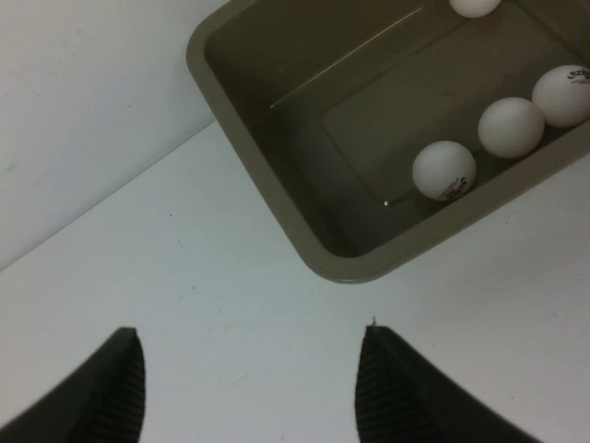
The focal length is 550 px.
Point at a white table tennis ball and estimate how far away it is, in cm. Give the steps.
Location: (444, 165)
Edges: (444, 141), (444, 200)
Apparent size = 200 - 141 = 59 px
True size ≈ 3.9 cm
Depth = focal length × true size / apparent size = 550 × 3.9 / 59 = 36.4 cm
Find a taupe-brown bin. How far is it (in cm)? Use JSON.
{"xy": [343, 82], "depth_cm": 44.3}
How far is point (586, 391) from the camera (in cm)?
31.7
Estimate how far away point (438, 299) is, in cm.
36.2
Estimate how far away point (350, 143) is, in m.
0.425
